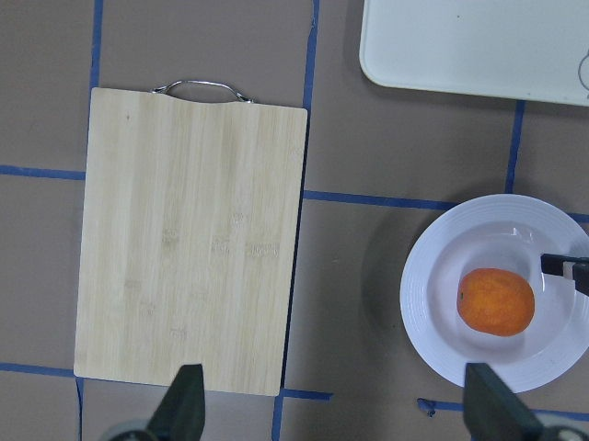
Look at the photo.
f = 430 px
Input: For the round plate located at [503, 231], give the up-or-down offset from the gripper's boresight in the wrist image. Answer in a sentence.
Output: According to the wrist camera, the round plate located at [503, 231] sits relative to the claw's center line at 1.3cm up.
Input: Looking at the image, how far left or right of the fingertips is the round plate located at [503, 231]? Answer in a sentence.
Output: Relative to the jaws, the side-to-side position of the round plate located at [503, 231] is 21.9cm to the right.
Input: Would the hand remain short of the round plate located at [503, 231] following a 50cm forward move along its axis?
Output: No
